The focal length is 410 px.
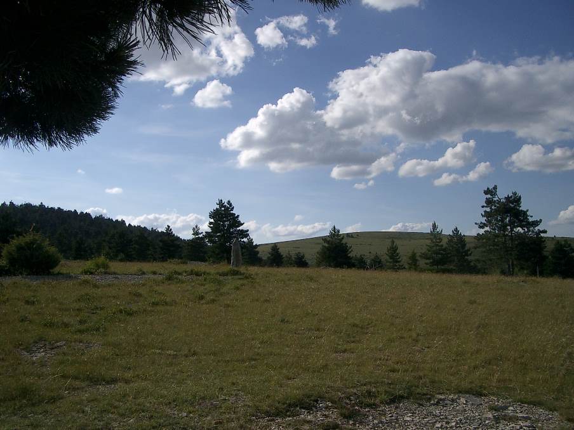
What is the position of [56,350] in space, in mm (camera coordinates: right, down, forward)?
(-4061, 2385, 7254)

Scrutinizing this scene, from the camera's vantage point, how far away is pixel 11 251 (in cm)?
1474

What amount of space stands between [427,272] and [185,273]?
1417 cm

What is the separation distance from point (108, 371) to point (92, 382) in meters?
0.36

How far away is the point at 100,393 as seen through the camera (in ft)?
17.1

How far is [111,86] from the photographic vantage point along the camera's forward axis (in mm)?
4082

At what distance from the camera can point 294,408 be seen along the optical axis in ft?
16.2

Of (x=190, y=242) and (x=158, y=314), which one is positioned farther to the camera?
(x=190, y=242)

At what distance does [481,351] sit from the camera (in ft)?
26.0

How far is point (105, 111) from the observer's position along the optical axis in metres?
4.27

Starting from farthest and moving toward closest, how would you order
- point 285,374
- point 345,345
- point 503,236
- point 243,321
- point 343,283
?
1. point 503,236
2. point 343,283
3. point 243,321
4. point 345,345
5. point 285,374

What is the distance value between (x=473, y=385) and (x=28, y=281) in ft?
41.0

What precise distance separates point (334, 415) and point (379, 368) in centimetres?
215

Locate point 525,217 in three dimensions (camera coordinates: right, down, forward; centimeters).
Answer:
(2689, 25, 4650)

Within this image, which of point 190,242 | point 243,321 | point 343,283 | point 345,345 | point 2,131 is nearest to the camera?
point 2,131

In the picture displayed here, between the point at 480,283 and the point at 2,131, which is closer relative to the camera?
the point at 2,131

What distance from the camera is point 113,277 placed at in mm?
15133

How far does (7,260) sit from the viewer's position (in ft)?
48.7

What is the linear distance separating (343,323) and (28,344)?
21.1ft

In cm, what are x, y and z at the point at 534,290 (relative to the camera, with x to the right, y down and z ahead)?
(915, 281, 1526)

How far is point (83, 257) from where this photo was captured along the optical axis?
4872cm

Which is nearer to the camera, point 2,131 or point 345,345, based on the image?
point 2,131

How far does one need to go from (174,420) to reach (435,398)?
3383 mm
